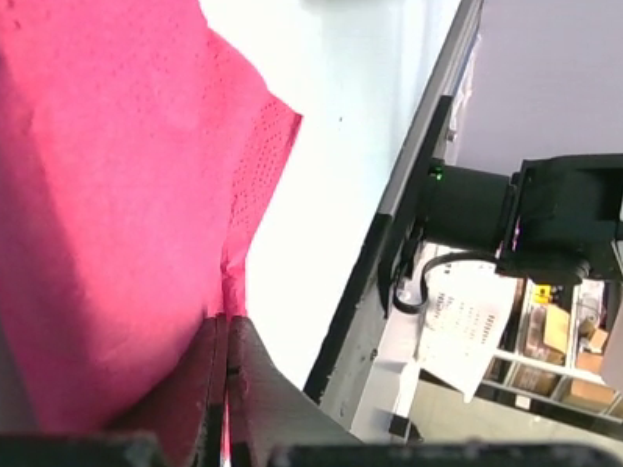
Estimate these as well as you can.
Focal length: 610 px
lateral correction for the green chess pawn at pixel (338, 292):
not visible
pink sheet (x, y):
(103, 160)
